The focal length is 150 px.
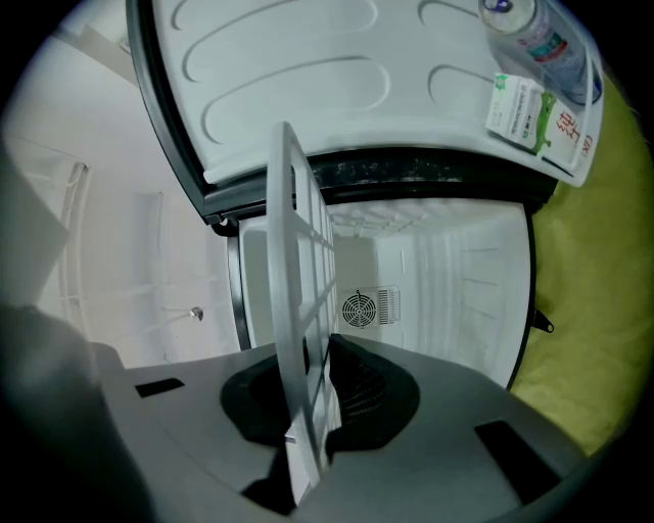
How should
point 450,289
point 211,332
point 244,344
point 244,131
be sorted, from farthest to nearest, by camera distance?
point 211,332, point 450,289, point 244,344, point 244,131

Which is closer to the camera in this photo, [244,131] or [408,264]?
[244,131]

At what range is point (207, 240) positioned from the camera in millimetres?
2181

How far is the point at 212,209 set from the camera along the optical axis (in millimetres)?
122

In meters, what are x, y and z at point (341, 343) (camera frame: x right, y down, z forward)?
(0.010, 0.054, 0.090)

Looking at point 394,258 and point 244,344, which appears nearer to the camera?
point 244,344

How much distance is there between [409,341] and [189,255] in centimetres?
271.4

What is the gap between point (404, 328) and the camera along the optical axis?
333mm

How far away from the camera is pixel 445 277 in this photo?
31.6 cm

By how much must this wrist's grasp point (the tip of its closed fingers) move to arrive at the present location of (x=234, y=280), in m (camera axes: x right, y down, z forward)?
(-0.108, -0.025, 0.069)

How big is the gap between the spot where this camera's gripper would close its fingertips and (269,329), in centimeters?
12.9

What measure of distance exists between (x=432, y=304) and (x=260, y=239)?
39.6 centimetres

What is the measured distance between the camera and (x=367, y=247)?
0.34 meters

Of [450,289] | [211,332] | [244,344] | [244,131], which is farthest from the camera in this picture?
[211,332]

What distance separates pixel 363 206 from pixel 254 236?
0.14 m

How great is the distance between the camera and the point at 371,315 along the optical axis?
0.34 m

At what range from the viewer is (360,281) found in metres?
0.35

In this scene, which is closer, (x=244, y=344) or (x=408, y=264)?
(x=244, y=344)

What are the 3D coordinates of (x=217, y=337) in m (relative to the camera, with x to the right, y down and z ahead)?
(-1.738, 1.275, 1.996)

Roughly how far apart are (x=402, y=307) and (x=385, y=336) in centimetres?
8.1

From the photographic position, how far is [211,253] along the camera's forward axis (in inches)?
87.09

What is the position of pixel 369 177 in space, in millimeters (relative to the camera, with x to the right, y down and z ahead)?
(31, -58, 101)

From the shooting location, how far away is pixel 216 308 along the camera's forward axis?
2.08 metres

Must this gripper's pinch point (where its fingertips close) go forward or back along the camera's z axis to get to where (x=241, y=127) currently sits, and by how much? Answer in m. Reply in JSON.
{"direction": "back", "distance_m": 0.023}

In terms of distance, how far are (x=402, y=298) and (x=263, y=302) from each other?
30.2 cm

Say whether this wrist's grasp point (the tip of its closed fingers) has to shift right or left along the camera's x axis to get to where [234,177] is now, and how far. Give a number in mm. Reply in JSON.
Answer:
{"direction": "left", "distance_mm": 70}

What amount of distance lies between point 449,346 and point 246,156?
53.1 centimetres
